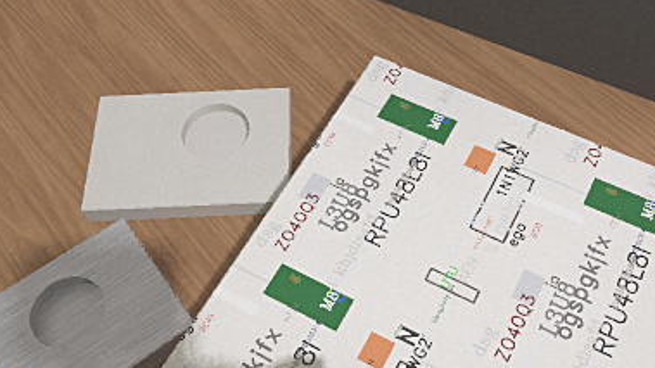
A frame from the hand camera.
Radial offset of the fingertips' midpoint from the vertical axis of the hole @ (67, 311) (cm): 12.2
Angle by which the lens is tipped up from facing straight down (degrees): 32
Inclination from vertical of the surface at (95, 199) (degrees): 89
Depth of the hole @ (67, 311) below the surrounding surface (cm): 0.6
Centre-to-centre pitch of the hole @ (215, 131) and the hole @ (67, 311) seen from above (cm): 9.0
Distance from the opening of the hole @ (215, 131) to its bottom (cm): 0.5
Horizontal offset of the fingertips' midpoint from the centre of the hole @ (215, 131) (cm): 14.5
